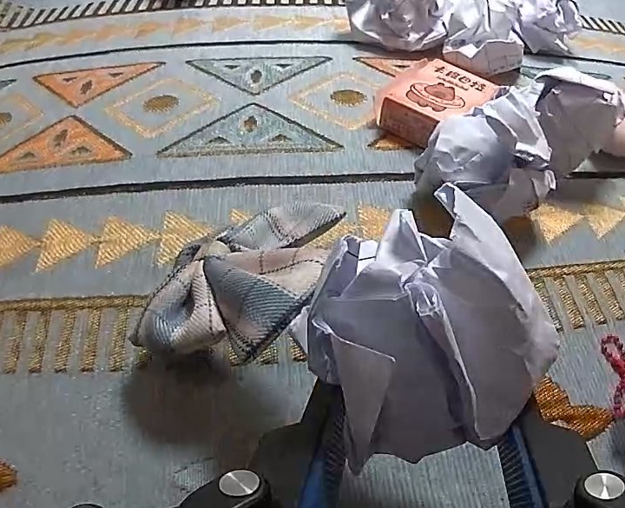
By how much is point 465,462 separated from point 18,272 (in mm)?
179

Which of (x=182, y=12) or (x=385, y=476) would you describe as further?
(x=182, y=12)

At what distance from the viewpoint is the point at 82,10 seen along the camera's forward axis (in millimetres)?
344

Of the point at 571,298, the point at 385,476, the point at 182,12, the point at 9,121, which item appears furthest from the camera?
the point at 182,12

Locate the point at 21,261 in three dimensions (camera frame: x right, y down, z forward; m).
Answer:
(-0.120, 0.003, 0.196)

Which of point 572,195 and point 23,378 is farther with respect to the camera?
point 572,195

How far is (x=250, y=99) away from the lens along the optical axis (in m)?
0.271

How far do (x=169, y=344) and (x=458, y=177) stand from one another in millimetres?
117

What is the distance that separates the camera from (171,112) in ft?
0.859

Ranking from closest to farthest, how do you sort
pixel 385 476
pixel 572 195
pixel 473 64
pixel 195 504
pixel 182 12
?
pixel 195 504 < pixel 385 476 < pixel 572 195 < pixel 473 64 < pixel 182 12

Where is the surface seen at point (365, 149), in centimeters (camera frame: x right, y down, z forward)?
(2.4, -4.9, 24.6)

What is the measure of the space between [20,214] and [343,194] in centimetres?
14.5

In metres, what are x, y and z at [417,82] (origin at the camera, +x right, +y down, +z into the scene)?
(0.050, -0.086, 0.253)

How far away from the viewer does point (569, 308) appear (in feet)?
0.620

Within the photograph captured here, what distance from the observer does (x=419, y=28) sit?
0.297 m

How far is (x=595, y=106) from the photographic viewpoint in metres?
0.204

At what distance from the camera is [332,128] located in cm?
25.6

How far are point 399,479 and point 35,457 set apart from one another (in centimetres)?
11.5

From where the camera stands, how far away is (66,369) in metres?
0.167

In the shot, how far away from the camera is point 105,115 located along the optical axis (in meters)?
0.259

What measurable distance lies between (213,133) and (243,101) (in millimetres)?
30

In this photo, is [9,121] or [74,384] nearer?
[74,384]

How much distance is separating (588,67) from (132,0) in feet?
1.111
